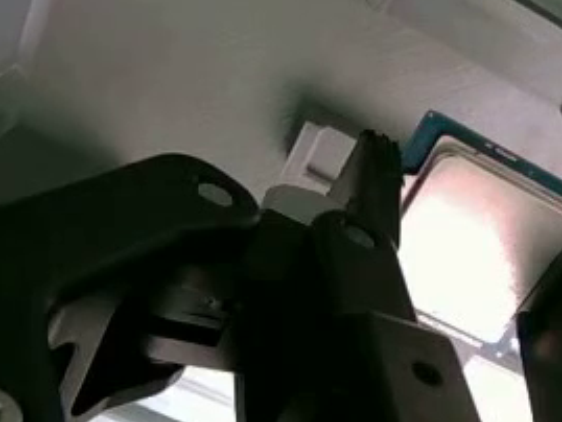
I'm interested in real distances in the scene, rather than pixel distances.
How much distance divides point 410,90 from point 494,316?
73mm

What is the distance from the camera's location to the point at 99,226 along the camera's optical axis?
10.3 cm

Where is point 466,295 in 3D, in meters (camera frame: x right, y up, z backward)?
(0.035, -0.016, -0.154)

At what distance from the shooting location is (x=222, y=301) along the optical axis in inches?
4.63

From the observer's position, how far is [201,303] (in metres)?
0.117

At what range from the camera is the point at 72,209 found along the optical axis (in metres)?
0.104

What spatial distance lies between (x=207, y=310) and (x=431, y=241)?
0.049 metres

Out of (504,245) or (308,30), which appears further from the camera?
(308,30)

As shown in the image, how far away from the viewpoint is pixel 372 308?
0.100 m

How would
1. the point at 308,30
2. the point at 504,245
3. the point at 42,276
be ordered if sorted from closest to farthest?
the point at 42,276
the point at 504,245
the point at 308,30

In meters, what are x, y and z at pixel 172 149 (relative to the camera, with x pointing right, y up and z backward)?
(-0.027, 0.016, -0.226)

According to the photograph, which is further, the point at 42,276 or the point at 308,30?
the point at 308,30

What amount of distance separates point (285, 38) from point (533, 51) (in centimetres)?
6.0

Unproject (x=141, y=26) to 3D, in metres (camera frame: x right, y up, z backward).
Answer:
(-0.033, 0.044, -0.213)

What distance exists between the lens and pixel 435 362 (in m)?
0.092

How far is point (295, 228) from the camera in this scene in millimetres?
122

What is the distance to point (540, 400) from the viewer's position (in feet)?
0.457

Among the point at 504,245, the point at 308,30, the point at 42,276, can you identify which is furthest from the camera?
the point at 308,30

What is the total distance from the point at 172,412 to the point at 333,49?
0.137 m

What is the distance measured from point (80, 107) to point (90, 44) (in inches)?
0.67

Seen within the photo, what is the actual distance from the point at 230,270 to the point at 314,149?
9.6cm

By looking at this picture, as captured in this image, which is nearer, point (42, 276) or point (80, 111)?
point (42, 276)

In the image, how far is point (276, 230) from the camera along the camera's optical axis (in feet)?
0.397
